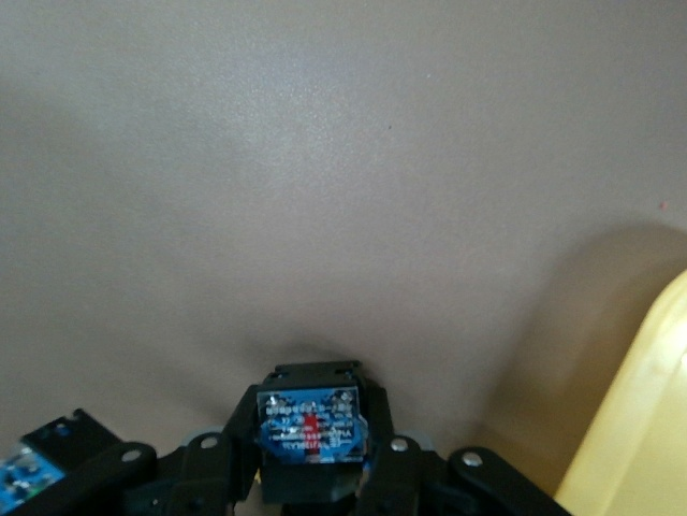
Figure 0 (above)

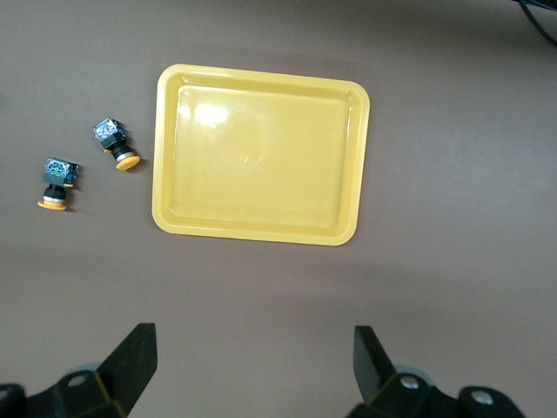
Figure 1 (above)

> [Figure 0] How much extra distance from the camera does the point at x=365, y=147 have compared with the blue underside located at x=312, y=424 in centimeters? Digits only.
2.3
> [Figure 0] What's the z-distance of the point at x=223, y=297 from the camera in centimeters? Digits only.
15.7
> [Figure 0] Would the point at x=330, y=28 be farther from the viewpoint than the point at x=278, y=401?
yep
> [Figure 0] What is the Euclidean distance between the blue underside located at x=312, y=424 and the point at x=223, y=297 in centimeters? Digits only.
5.9
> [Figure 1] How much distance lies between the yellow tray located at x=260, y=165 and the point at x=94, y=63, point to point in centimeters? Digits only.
31.0
